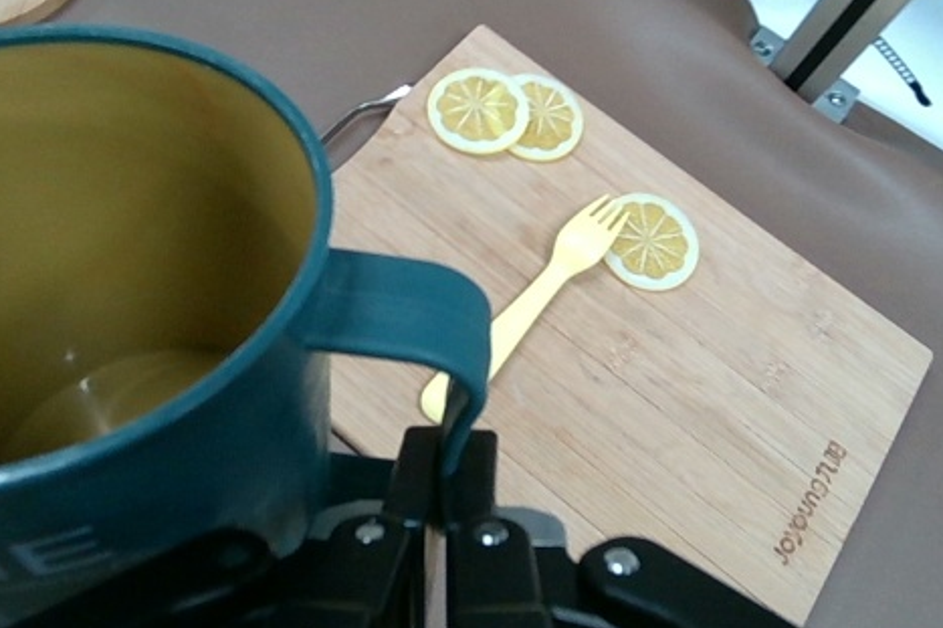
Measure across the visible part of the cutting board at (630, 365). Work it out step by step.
Real span ≈ 32.3 cm
Edge pixels: (350, 161), (851, 526)
Span in the image = √((851 - 350)² + (526 - 161)²) = 620 px
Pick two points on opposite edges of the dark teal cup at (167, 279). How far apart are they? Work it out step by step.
Real span ≈ 7.5 cm
Edge pixels: (167, 37), (167, 548)
Span in the image = 548 - 37 = 511 px
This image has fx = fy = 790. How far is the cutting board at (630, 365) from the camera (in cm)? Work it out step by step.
Distance = focal length × real span / span in the image = 790 × 32.3 / 620 = 41.2 cm
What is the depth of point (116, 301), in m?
0.16
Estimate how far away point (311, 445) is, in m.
0.13
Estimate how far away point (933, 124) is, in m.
0.55
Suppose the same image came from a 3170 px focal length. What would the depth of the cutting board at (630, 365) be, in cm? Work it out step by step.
Distance = focal length × real span / span in the image = 3170 × 32.3 / 620 = 165.1 cm
